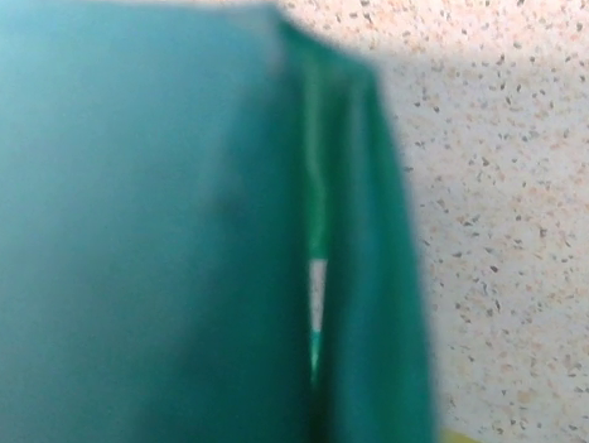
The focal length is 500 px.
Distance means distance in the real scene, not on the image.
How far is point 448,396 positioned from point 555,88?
5.29 inches

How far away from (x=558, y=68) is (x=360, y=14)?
94 millimetres

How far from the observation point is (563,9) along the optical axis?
0.728 ft

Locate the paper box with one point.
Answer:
[100, 274]

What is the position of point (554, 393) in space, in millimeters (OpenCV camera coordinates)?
(87, 57, 163)

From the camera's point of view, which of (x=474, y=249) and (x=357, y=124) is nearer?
(x=474, y=249)

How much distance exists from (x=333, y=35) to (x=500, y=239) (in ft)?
0.413

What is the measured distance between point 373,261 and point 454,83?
0.295ft

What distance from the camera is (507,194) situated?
7.60 inches

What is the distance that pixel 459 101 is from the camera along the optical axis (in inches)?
8.42

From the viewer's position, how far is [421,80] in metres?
0.222

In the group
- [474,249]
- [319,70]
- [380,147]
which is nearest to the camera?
[474,249]

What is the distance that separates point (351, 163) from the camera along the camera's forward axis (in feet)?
0.705

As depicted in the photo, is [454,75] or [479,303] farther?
[454,75]

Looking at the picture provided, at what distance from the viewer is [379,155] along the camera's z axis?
213mm

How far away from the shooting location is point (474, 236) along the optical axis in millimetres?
189

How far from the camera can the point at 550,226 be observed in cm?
18.5

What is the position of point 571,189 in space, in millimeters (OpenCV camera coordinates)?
(106, -12, 189)
